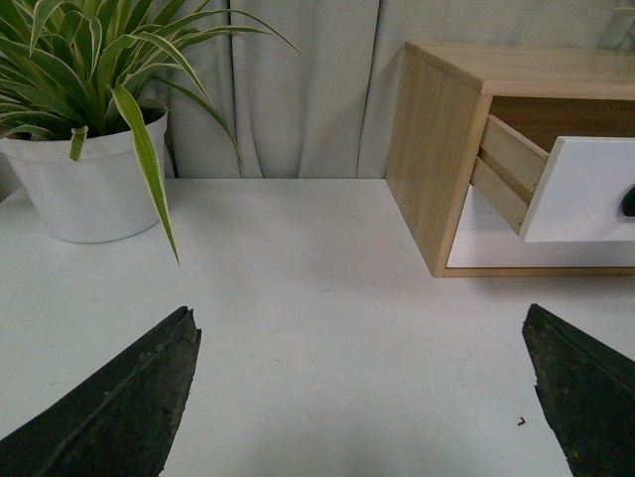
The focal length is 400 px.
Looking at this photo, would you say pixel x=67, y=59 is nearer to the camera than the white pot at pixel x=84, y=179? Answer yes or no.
Yes
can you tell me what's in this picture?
a white tabletop with a leafy plant in a white pot on the left, a small wooden cabinet with an open white drawer on the right, a grey curtain behind, and two dark gripper fingers at the bottom.
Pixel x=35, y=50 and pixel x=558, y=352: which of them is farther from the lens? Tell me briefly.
Seen from the camera, of pixel x=35, y=50 and pixel x=558, y=352 the further one is pixel x=35, y=50.
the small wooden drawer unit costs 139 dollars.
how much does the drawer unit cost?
139 dollars
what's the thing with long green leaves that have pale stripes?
a spider plant
